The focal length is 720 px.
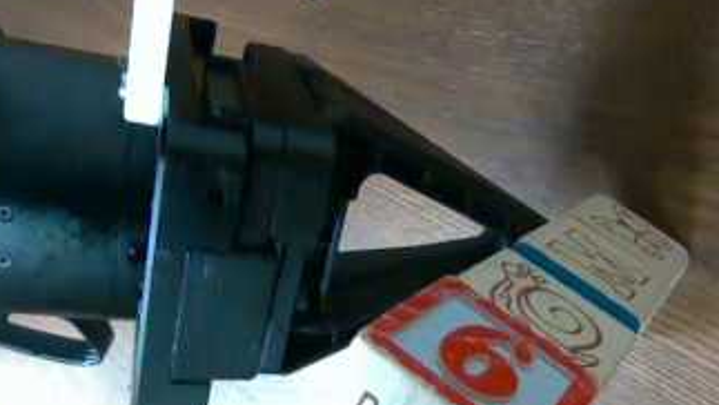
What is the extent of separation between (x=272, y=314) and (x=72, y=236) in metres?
0.041

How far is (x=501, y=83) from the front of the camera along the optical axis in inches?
9.05

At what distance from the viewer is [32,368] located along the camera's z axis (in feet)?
1.805

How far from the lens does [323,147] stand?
125 mm

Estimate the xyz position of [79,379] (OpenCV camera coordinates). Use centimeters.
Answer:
(-18.6, 11.9, 48.2)

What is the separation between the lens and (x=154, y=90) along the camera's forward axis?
12.3 centimetres

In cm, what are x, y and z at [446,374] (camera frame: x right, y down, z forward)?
(1.3, 2.5, 10.1)

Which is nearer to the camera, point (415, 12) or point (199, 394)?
point (199, 394)

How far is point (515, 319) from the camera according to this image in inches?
4.72

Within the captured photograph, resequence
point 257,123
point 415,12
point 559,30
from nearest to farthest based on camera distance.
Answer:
point 257,123
point 559,30
point 415,12

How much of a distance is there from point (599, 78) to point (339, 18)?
0.122m

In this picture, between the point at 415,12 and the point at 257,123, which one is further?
the point at 415,12

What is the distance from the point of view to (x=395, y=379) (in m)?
0.099

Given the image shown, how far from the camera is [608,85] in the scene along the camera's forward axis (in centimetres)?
20.1

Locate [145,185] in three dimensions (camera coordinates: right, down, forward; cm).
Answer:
(-4.0, -0.3, 14.1)

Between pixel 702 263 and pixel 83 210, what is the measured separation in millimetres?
145

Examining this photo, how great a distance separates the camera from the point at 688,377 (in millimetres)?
178

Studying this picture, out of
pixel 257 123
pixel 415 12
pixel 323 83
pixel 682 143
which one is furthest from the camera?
pixel 415 12

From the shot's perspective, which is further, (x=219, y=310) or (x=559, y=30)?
(x=559, y=30)

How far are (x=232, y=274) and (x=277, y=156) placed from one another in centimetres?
2.2

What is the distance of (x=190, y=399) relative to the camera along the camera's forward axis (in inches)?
5.22

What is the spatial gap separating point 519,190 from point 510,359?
11.8cm
